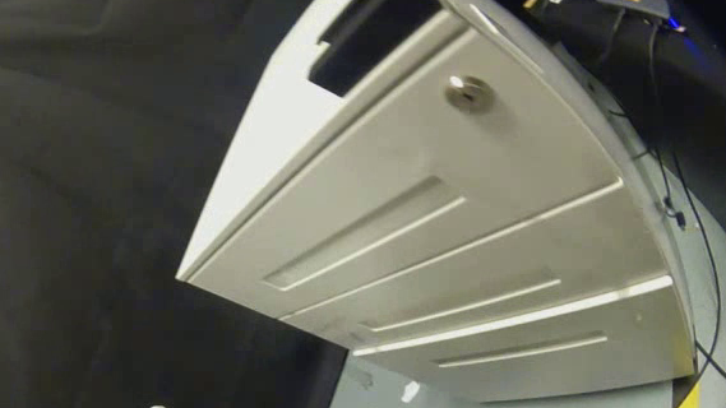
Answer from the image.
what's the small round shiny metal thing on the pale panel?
It looks like a keyed lock.

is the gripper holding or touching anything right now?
Nothing visible

depth of point x=526, y=120
18.3 cm

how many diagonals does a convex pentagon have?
A convex pentagon has five diagonals.

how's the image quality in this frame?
It's a bit soft and grainy, with dark surroundings and some bright glare on the pale surfaces.

Between the white cabinet @ x=462, y=223 and point x=526, y=120, what's the distance?
10.4 cm

